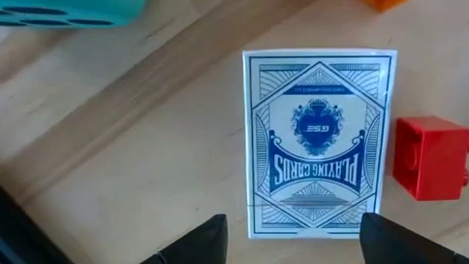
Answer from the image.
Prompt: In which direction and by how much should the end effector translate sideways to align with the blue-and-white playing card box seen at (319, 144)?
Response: Should be 0.013m to the right.

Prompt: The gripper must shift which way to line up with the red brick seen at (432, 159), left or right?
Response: The answer is right.

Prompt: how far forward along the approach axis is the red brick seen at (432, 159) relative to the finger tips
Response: It's 0.030m.

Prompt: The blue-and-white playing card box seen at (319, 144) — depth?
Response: Around 0.144m.

